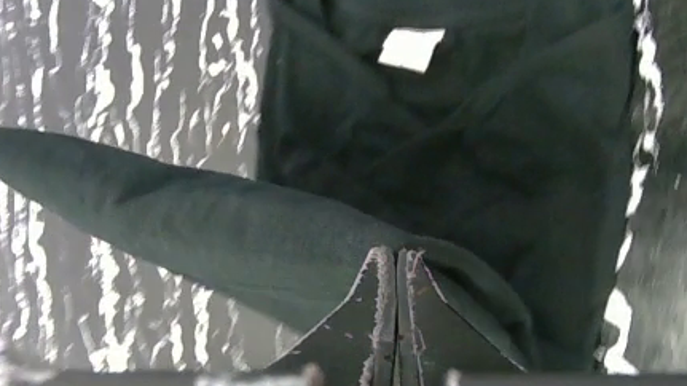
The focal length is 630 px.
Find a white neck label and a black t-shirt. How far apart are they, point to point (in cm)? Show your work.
White neck label: pixel (408, 48), depth ≈ 38.5 cm
Black t-shirt: pixel (494, 152), depth ≈ 35.2 cm
Gap in the image plane ≈ 8.1 cm
Depth gap = 38.5 − 35.2 = 3.3 cm
Straight-line distance = √(gap in the image plane² + depth gap²) = √(8.1² + 3.3²) = 8.7 cm
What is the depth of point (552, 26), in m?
0.334
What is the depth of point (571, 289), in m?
0.330
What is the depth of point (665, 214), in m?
0.307
